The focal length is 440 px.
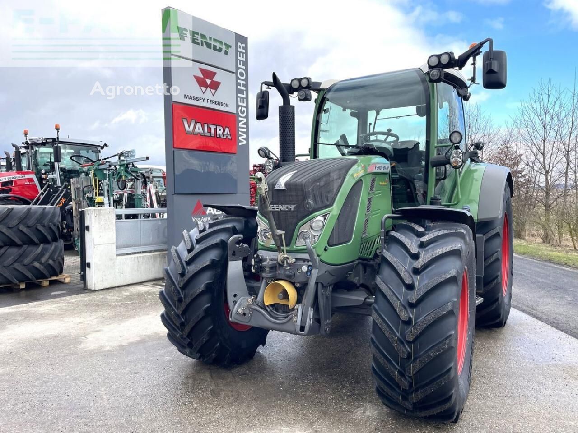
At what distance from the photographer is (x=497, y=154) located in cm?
1609

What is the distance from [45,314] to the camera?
203 inches

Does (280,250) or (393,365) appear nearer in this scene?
(393,365)

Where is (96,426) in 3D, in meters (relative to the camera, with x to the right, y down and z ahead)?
(-1.14, 1.24, 2.63)

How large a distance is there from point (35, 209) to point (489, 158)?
15.3 m

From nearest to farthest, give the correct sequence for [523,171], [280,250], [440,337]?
[440,337], [280,250], [523,171]

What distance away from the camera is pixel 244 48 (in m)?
7.92

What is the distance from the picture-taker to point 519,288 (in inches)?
253

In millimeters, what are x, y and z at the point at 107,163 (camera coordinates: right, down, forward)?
(-3937, -1159, 9594)

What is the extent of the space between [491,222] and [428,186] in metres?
0.89

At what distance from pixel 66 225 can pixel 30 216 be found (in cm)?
381

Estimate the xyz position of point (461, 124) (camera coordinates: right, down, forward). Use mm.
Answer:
(1814, -970, 4652)

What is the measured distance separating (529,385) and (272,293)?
195 centimetres

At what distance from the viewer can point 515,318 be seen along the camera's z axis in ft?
15.9

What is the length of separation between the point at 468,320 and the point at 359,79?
7.61 feet

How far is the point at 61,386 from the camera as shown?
3.20 metres

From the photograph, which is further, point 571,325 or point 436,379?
point 571,325

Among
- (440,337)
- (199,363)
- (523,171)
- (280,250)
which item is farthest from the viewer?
(523,171)

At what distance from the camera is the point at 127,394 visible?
3.04 m

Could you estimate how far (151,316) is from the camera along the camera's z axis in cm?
501

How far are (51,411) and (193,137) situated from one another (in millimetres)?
4808

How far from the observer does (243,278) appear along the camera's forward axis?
125 inches

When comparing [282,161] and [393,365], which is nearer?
[393,365]
